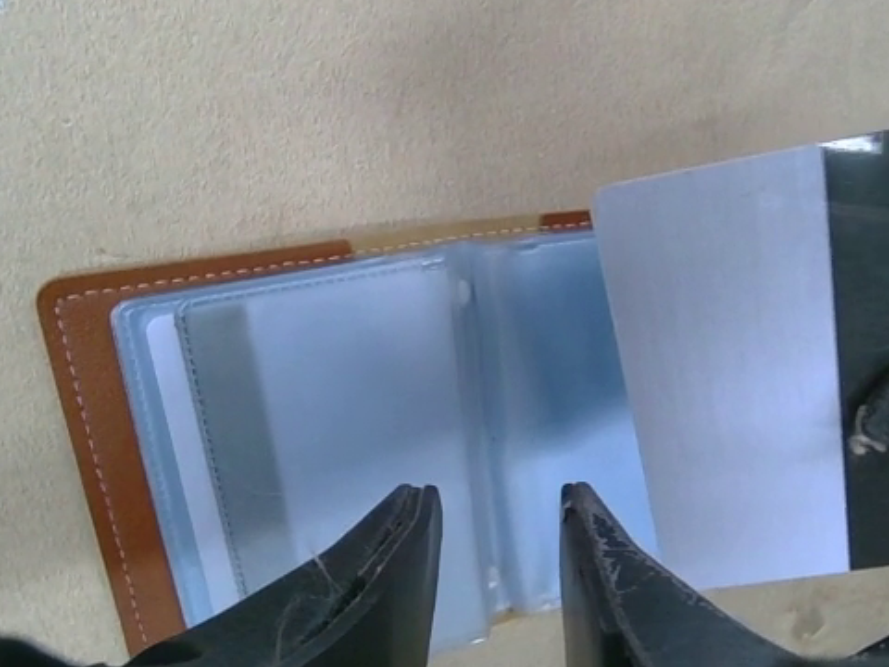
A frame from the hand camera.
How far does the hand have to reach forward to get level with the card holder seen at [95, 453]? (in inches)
0.4 inches
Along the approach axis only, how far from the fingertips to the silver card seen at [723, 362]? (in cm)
1.1 centimeters
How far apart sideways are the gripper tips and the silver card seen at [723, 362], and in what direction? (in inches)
right: 1.5 inches
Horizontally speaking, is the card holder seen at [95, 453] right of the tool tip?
no
